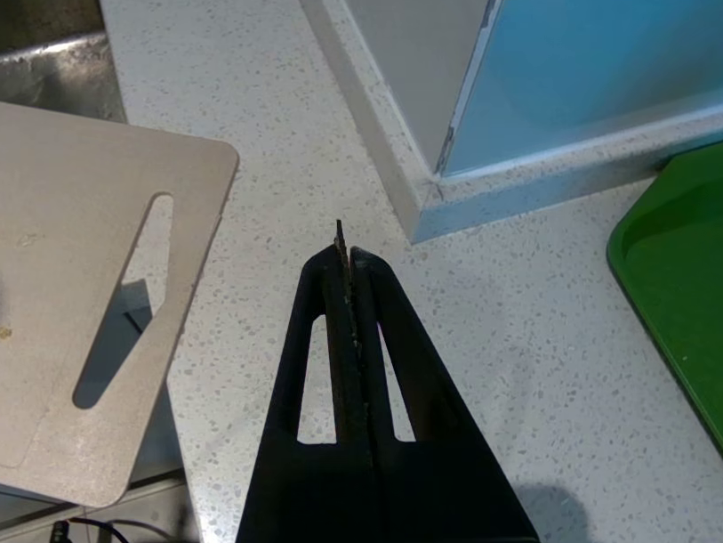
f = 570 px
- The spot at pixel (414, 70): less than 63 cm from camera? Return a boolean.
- True
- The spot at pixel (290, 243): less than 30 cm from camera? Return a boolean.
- False
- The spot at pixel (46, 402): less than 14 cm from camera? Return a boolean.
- False
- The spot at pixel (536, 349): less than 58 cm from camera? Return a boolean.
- True
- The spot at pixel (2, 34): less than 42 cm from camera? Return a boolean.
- False
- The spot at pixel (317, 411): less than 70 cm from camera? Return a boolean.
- True
